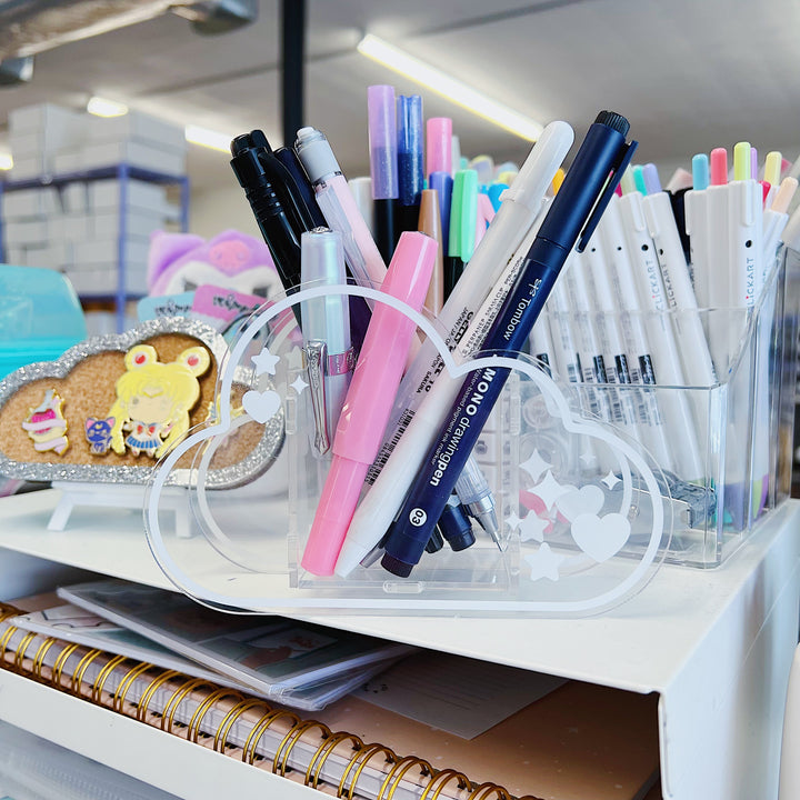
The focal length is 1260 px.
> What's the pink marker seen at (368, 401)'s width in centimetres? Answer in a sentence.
I'd estimate 1.3 cm.
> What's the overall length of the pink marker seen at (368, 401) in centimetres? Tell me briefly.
Around 10.0 cm, longest side.
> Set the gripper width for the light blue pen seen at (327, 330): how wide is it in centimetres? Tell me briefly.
Around 1.3 cm across.
